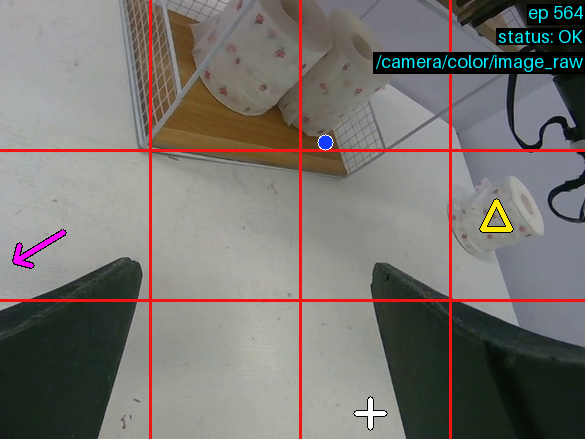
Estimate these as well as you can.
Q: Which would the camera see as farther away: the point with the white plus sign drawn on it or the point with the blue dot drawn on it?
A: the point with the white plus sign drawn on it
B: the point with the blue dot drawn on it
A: B
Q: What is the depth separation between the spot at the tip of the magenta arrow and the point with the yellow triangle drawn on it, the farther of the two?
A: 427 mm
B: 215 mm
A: A
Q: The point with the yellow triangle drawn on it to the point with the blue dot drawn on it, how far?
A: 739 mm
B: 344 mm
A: B
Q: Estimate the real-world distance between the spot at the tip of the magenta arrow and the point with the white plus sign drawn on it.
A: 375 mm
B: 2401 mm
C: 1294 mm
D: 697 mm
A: A
